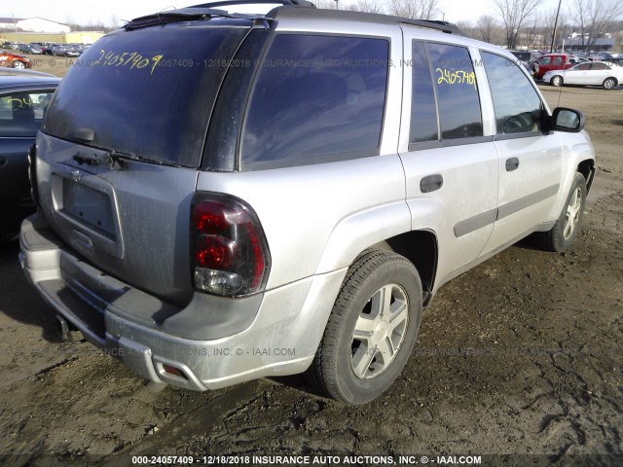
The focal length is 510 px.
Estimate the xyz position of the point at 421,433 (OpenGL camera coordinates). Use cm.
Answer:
(55, -100, -253)

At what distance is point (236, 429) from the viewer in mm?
2529

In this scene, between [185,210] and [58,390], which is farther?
[58,390]

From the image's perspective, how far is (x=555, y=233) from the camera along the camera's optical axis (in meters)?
4.64

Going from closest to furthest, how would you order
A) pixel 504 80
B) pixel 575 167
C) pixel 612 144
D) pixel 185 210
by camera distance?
pixel 185 210, pixel 504 80, pixel 575 167, pixel 612 144

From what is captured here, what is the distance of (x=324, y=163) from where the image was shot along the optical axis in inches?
89.7

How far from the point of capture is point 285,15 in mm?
2275

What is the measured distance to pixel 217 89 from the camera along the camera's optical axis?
2033mm

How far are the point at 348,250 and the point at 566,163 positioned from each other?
9.45 feet

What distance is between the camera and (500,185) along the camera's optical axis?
3410 millimetres

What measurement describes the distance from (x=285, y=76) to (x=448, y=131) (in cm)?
125

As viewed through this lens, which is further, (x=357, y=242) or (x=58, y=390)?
(x=58, y=390)

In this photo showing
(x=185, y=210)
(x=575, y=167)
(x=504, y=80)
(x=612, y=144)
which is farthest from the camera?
(x=612, y=144)

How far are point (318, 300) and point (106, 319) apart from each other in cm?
92

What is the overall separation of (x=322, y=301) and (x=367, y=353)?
57cm

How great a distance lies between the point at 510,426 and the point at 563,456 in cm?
27

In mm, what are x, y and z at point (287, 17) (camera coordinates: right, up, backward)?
(-107, 964, -2266)

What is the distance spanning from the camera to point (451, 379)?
2.94 m

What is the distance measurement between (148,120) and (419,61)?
1537mm

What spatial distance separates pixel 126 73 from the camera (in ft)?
8.01

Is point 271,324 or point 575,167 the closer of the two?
point 271,324

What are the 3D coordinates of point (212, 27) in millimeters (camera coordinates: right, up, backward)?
(-442, 920, -2266)

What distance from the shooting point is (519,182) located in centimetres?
363
